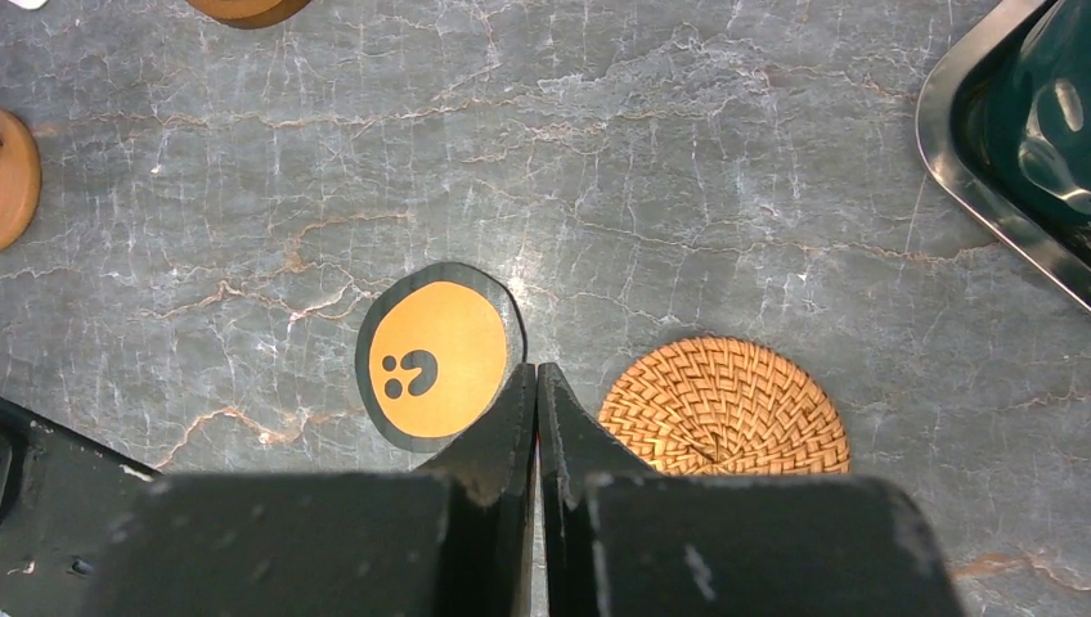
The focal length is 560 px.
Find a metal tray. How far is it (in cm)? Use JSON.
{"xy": [978, 193], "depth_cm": 19.5}
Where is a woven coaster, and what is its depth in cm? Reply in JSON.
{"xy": [724, 406], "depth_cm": 22.1}
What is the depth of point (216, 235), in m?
0.295
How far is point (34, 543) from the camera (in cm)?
32.2
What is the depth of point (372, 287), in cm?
27.0
